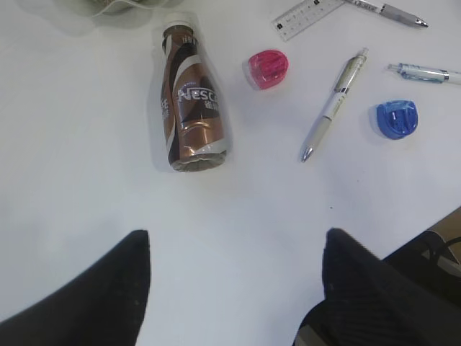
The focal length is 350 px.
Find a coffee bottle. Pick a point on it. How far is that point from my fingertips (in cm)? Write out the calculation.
Where the fingertips would meet: at (237, 254), depth ≈ 12.0 cm
Coffee bottle: at (192, 124), depth ≈ 33.0 cm
Ahead = object depth - fingertip depth = 33.0 - 12.0 = 21.0 cm
Right of the fingertips ≈ -3.8 cm
Down from the fingertips ≈ -6.6 cm
Straight-line distance = sqrt(ahead^2 + right^2 + down^2) = sqrt(21.0^2 + (-3.8)^2 + (-6.6)^2) = 22.3 cm
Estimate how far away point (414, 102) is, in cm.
39.3
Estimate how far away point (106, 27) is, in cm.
41.3
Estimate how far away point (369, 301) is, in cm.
8.5
